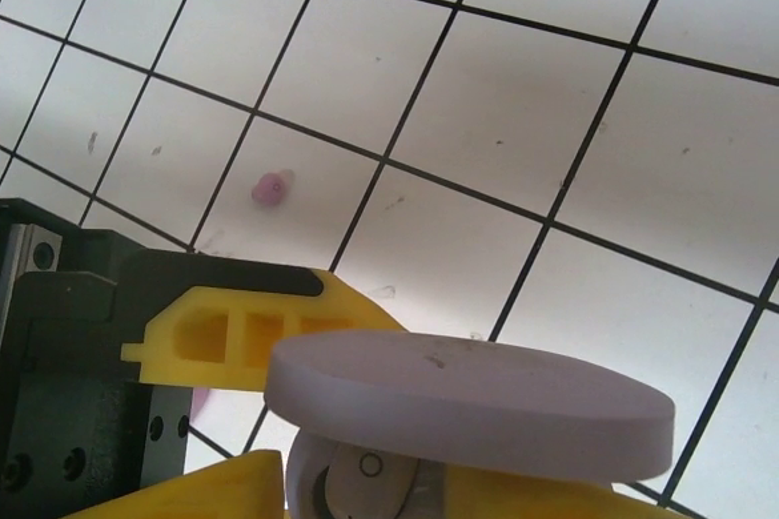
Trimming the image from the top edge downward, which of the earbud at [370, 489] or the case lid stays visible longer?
the earbud
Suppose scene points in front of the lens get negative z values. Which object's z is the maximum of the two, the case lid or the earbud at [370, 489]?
the case lid
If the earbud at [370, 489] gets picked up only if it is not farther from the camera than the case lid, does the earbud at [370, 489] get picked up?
no
